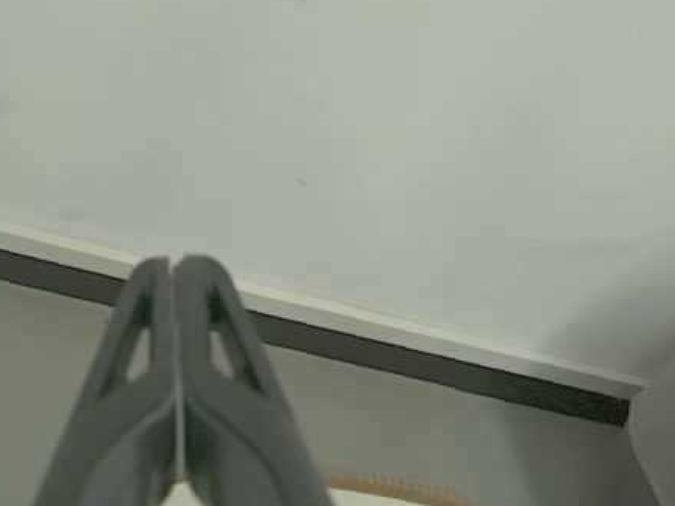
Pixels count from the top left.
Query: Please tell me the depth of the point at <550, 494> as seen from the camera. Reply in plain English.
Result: It's 32.4 inches away.
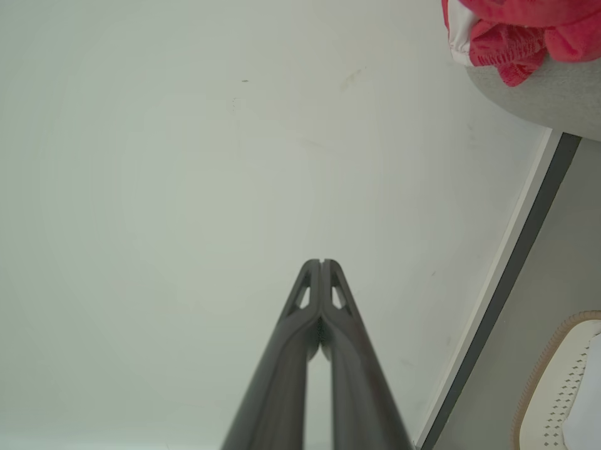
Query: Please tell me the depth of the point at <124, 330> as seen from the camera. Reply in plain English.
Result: It's 28.1 inches away.
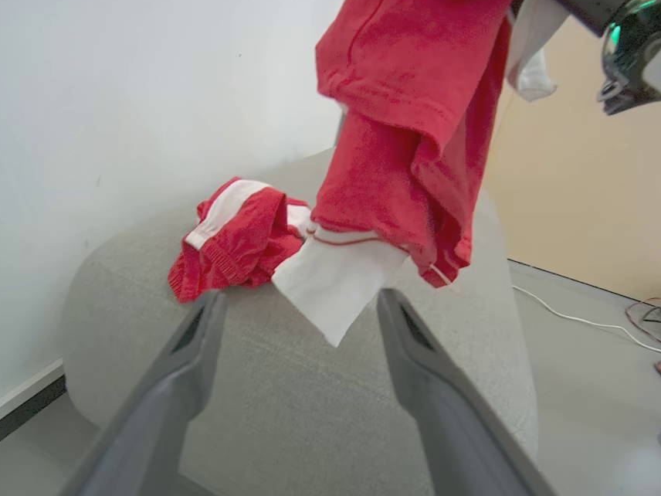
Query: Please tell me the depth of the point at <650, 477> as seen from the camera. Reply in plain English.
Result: It's 32.4 inches away.
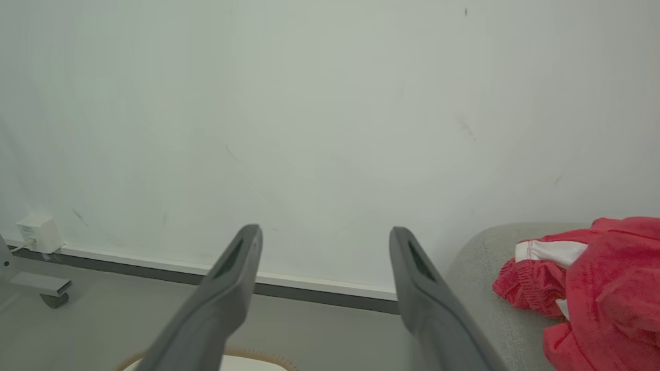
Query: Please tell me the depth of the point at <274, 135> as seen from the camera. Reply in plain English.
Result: It's 24.3 inches away.
